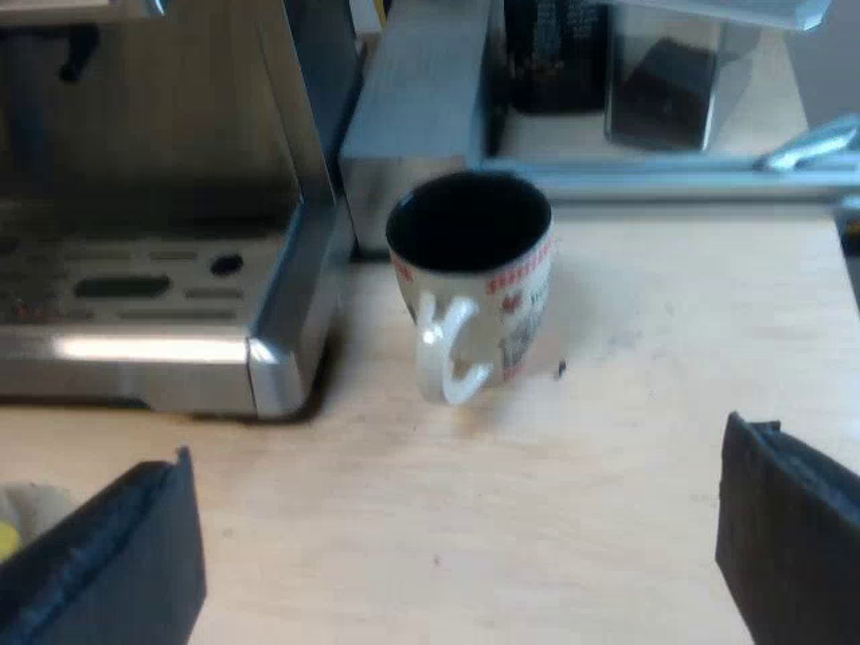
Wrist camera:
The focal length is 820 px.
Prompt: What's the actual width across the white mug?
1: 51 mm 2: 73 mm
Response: 2

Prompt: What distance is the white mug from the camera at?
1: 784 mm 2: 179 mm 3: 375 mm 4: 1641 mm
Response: 3

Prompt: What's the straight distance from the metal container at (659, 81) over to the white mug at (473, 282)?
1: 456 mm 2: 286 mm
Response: 2

